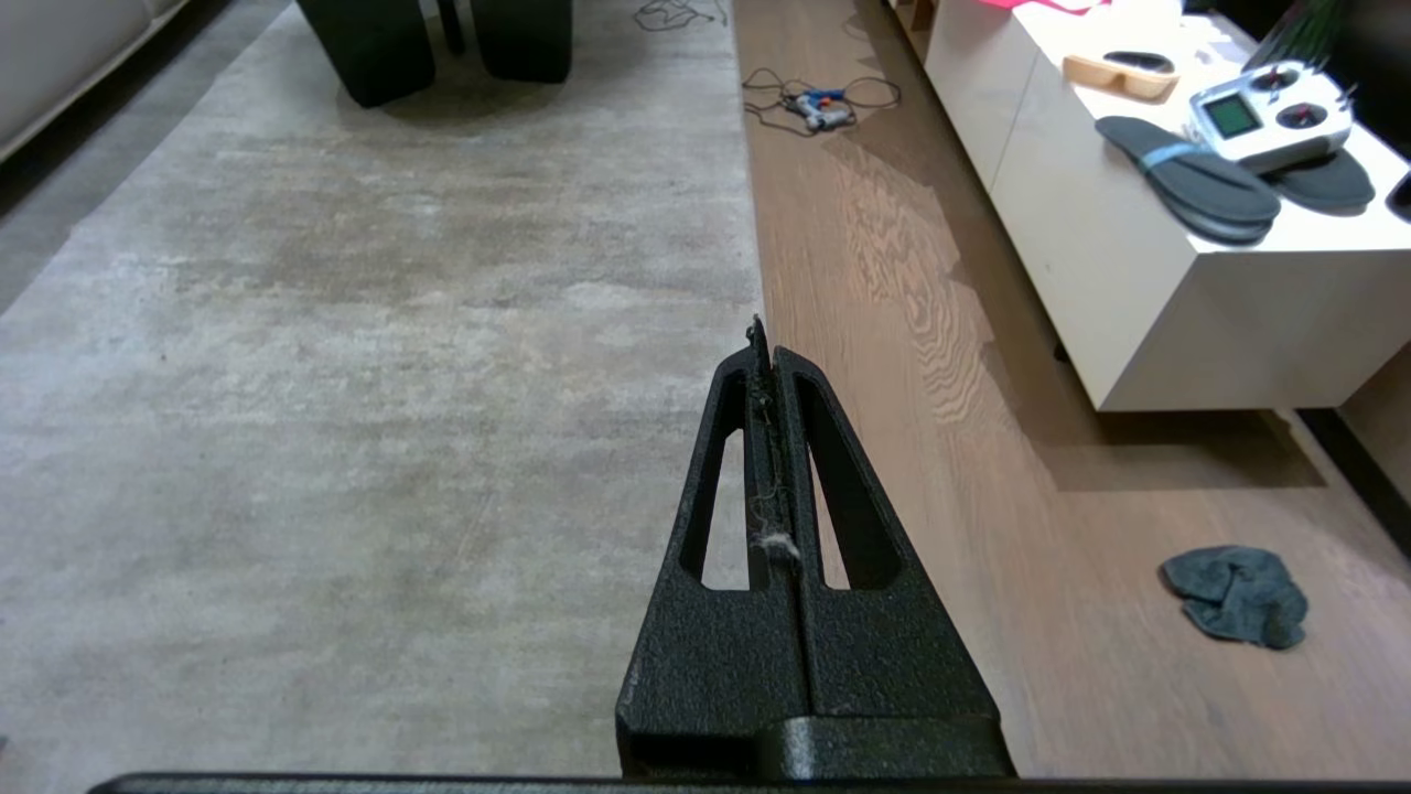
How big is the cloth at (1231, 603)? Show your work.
True span ~ 12.1 cm
Edge pixels: (1225, 637), (1243, 547)
Span in pixels = sqrt((1243 - 1225)**2 + (637 - 547)**2) = 92 px
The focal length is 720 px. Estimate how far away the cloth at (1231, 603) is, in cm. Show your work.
Distance = focal length * true span / span in pixels = 720 * 12.1 / 92 = 94.7 cm
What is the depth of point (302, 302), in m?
1.325
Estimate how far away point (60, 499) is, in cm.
104.7
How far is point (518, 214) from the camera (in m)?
1.512
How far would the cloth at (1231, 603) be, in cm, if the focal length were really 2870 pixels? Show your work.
Distance = focal length * true span / span in pixels = 2870 * 12.1 / 92 = 377.5 cm
